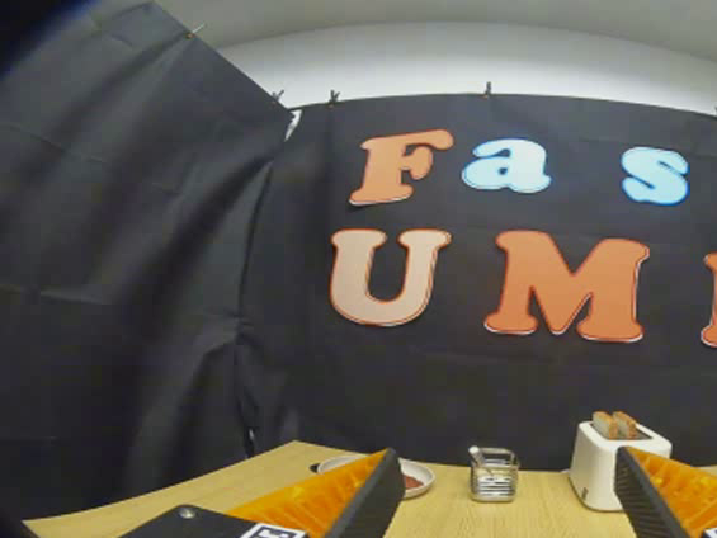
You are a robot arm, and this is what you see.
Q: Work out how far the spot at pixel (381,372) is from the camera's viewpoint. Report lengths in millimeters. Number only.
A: 1047
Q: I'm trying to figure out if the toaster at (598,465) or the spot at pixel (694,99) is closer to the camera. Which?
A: toaster at (598,465)
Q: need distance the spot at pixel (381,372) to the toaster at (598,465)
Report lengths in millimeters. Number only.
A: 614
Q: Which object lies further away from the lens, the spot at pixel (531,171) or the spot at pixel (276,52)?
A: spot at pixel (276,52)
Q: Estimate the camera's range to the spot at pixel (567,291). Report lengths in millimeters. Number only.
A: 910
